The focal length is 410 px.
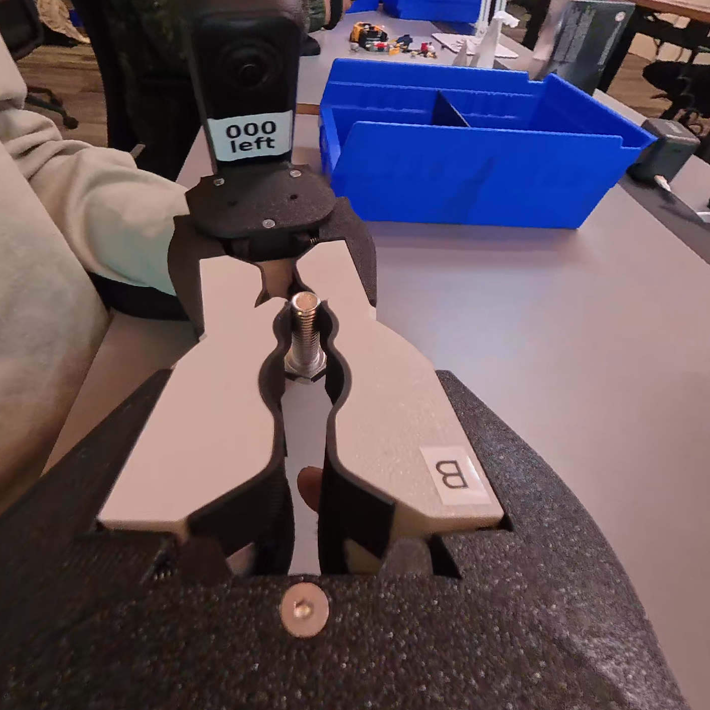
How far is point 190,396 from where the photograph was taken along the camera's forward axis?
84 mm

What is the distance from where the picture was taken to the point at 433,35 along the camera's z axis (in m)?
1.077

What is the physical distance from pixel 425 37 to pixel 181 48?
2.357 feet

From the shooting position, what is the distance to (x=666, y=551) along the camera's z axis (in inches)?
9.66

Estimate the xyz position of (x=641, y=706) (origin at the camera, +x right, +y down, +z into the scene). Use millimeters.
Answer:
(32, 39, 53)

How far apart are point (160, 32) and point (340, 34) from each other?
0.519 meters

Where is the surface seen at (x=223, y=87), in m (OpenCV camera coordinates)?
(-0.055, -0.111, 0.155)

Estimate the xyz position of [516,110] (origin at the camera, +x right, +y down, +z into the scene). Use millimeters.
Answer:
(208, -326, 542)

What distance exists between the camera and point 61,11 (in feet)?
9.221

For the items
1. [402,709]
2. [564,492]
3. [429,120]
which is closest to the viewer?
[402,709]

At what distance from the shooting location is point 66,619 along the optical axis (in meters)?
0.050

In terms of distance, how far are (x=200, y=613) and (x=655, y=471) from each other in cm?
30.7

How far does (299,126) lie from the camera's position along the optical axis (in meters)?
0.576

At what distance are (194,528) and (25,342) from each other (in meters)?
0.230

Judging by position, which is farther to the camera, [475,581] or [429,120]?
[429,120]

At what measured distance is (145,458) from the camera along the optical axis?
71 mm

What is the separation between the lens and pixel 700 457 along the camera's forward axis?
0.954 ft

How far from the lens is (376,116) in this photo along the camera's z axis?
0.518 m

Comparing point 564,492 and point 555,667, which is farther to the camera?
point 564,492

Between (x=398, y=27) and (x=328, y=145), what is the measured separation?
103.6 cm

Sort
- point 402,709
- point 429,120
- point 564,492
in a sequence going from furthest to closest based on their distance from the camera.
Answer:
1. point 429,120
2. point 564,492
3. point 402,709

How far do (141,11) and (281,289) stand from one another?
768 millimetres
